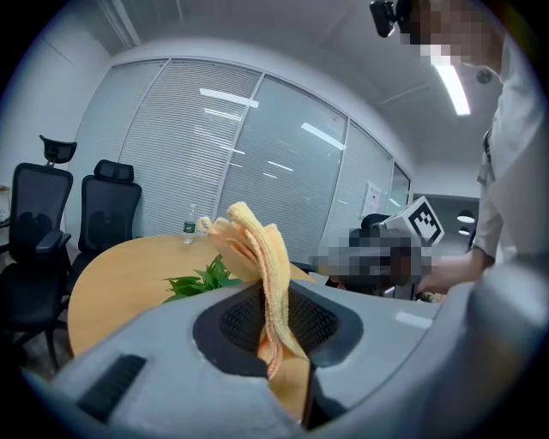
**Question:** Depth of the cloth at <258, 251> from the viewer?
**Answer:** roughly 8.6 cm

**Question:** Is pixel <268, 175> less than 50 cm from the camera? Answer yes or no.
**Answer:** no

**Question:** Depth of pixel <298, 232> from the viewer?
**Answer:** roughly 128.2 cm

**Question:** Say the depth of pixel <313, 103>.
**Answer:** roughly 115.7 cm

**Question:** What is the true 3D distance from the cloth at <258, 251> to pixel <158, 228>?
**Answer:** roughly 132.0 cm

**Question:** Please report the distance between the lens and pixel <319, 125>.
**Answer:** roughly 121.1 cm

